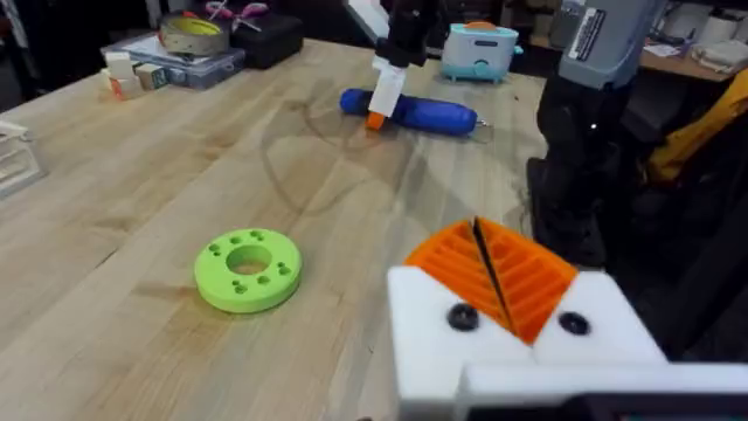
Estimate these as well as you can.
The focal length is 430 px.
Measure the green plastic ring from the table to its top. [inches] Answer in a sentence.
It's 0.8 in tall.

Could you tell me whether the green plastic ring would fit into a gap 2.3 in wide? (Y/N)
N

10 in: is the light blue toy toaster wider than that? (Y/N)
N

